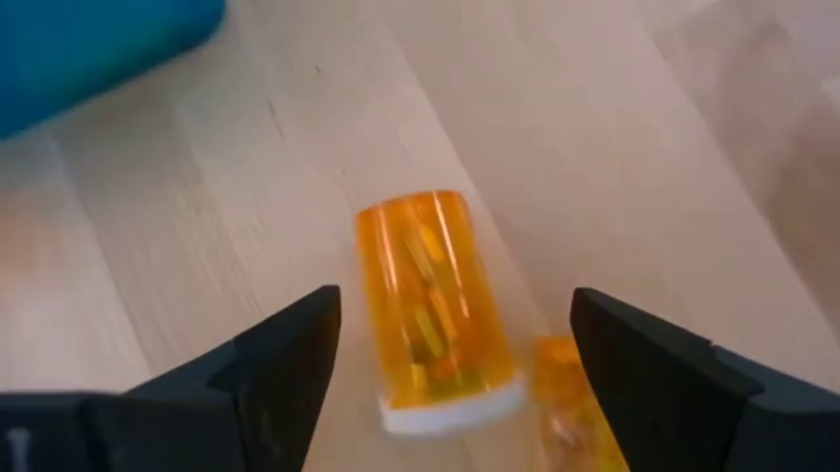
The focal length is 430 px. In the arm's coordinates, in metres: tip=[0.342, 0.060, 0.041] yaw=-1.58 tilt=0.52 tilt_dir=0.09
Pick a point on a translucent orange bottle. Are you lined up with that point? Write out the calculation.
Translucent orange bottle: pixel (453, 382)
Where the gripper would land: (458, 309)
Gap right in the picture: about -0.001 m
Gap up in the picture: about -0.020 m
Picture right, in the arm's axes = (cos(yaw), sin(yaw)) = (cos(-1.58), sin(-1.58)) = (-0.009, -1.000)
Picture up, in the arm's axes = (-sin(yaw), cos(yaw)) = (1.000, -0.009)
Move = gap right * picture right + gap up * picture up = -0.001 * (-0.009, -1.000) + (-0.020) * (1.000, -0.009) = (-0.020, 0.001) m
Goal = tip + move = (0.342, 0.060) + (-0.020, 0.001) = (0.322, 0.061) m
Distance to move = sqrt((-0.020)^2 + 0.001^2) = 0.02002 m
Lined up (within 0.02 m)? 0.02002 >= 0.02, so no
